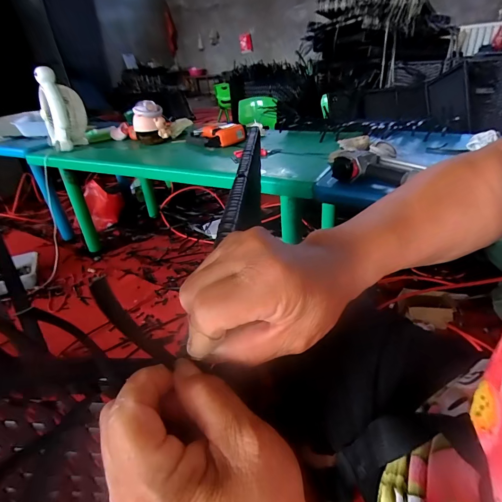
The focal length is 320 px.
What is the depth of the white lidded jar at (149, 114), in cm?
122.7
